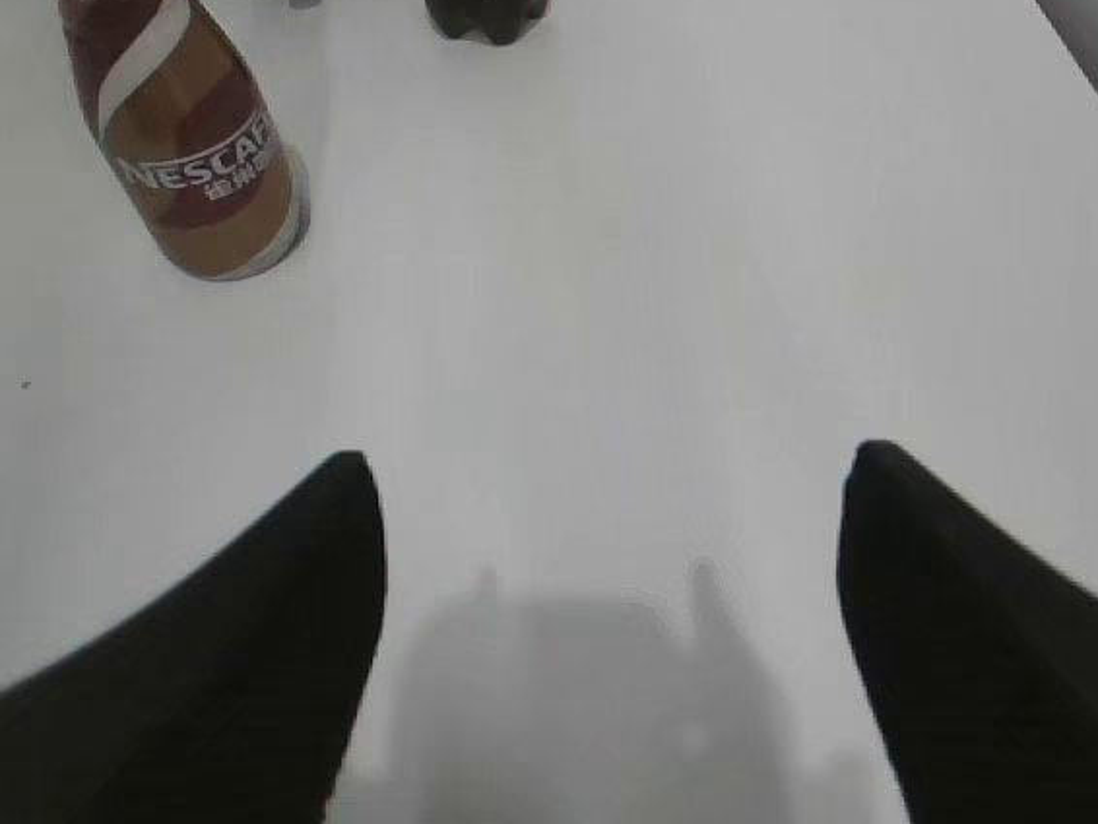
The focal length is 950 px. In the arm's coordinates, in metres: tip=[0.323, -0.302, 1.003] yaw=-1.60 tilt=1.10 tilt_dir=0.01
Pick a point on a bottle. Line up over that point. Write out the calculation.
Bottle: at (175, 111)
Where the gripper would land: (662, 810)
Offset right in the picture ≈ -0.142 m
Offset up in the picture ≈ 0.187 m
Picture right, in the arm's axes = (cos(yaw), sin(yaw)) = (cos(-1.60), sin(-1.60)) = (-0.029, -1.000)
Picture up, in the arm's axes = (-sin(yaw), cos(yaw)) = (1.000, -0.029)
Move = offset right × picture right + offset up × picture up = -0.142 × (-0.029, -1.000) + 0.187 × (1.000, -0.029) = (0.191, 0.137) m
Goal = tip + move = (0.323, -0.302) + (0.191, 0.137) = (0.514, -0.165) m
Length of the move = √(0.191² + 0.137²) = 0.235 m
Lined up to begin with (within 0.02 m)? 0.235 ≥ 0.02, so no
